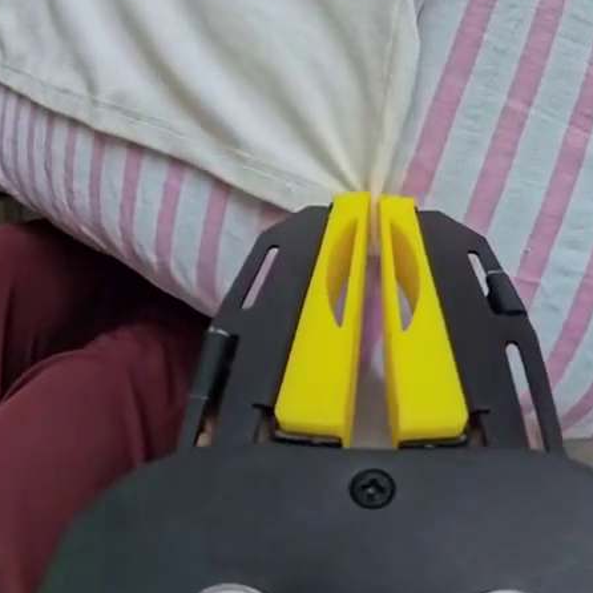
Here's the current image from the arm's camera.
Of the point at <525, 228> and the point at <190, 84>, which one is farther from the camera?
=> In terms of distance to the camera, between the point at <190, 84> and the point at <525, 228> the larger belongs to the point at <190, 84>.
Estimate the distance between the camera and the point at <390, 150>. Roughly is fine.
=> In this image, the depth of the point at <390, 150> is roughly 16 cm.
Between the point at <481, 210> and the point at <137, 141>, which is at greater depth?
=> Of the point at <481, 210> and the point at <137, 141>, the more remote from the camera is the point at <137, 141>.
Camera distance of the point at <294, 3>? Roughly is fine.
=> Seen from the camera, the point at <294, 3> lies at a depth of 15 cm.
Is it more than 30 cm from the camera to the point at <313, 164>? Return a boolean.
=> false
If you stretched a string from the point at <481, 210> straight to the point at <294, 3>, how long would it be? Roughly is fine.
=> The estimated distance from the point at <294, 3> to the point at <481, 210> is 14 cm.
